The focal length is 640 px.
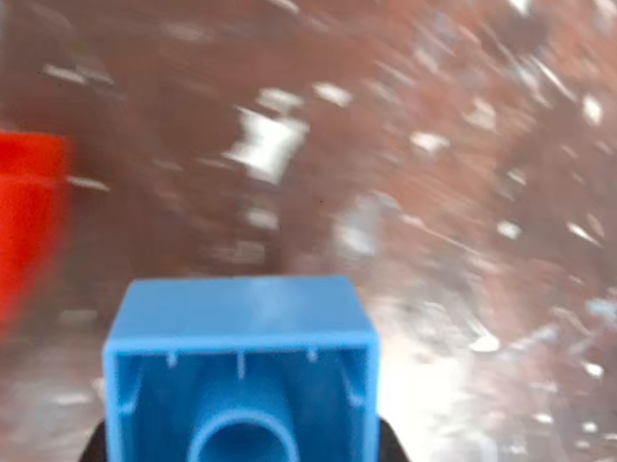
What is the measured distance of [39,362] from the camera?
122mm

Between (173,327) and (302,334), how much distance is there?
0.01 metres

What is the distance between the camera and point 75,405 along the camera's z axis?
125mm

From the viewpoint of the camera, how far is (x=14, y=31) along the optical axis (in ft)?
0.34

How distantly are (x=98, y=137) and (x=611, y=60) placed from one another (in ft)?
0.31

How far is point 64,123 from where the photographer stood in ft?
0.36

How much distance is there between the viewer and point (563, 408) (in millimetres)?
138

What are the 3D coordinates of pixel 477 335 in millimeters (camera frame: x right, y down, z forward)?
(31, 17, 132)

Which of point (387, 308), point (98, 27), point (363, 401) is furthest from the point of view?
point (387, 308)

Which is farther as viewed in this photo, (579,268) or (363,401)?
(579,268)

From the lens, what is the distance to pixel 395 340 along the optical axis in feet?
0.43

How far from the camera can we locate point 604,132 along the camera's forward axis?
12.4cm

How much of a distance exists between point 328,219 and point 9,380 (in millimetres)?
65

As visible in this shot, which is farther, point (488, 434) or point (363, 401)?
point (488, 434)

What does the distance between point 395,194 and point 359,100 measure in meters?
0.02

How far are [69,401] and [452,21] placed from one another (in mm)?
96

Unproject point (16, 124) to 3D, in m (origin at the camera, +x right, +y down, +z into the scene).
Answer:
(-0.052, -0.018, 0.109)

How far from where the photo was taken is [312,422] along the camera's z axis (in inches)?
3.45

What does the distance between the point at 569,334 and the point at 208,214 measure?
0.07 m

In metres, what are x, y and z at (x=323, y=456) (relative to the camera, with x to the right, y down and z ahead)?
(0.001, 0.025, 0.088)

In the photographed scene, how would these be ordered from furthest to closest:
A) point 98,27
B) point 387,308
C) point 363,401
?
point 387,308
point 98,27
point 363,401

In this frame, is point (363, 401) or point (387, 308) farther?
point (387, 308)

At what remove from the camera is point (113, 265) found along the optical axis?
0.389 ft
